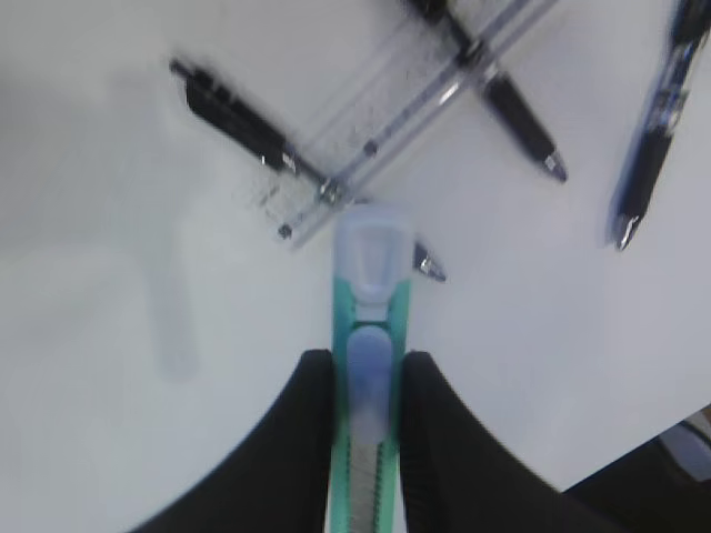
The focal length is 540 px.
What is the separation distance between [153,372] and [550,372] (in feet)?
0.643

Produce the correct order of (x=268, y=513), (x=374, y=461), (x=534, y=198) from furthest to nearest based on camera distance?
(x=534, y=198) > (x=374, y=461) > (x=268, y=513)

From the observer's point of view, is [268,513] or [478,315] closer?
[268,513]

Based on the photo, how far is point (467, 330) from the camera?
0.886 feet

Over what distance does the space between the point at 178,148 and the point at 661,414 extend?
0.283 metres

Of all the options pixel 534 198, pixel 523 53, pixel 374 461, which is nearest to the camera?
pixel 374 461

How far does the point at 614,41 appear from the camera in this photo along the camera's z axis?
23.6 cm

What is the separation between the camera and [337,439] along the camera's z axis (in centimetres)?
11.2

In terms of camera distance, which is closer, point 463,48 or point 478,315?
point 463,48

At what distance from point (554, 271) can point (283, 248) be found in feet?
0.430

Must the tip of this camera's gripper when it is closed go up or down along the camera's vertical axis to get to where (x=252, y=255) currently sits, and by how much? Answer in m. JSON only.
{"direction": "up", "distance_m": 0.028}

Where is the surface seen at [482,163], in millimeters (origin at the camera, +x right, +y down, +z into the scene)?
(57, -38, 246)

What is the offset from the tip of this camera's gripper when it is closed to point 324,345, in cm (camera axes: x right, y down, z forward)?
(-1.7, 1.5, 14.3)

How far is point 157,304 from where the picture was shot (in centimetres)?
24.7

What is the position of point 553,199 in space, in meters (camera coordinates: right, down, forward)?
(0.092, -0.023, 0.255)

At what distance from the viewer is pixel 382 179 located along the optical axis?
0.242m

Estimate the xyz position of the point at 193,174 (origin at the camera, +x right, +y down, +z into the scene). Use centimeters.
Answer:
(-6.9, -3.1, 23.2)

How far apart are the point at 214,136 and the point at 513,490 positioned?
0.193m

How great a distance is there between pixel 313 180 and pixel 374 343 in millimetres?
139

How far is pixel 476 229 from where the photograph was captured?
255 mm

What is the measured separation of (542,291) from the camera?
269mm

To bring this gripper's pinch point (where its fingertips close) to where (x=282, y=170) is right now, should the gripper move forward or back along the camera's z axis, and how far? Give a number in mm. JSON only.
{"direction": "forward", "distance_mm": 113}

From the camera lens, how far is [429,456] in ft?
0.272

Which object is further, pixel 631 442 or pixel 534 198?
pixel 631 442

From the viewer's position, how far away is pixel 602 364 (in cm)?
28.5

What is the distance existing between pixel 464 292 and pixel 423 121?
0.276ft

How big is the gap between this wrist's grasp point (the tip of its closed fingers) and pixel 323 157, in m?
0.136
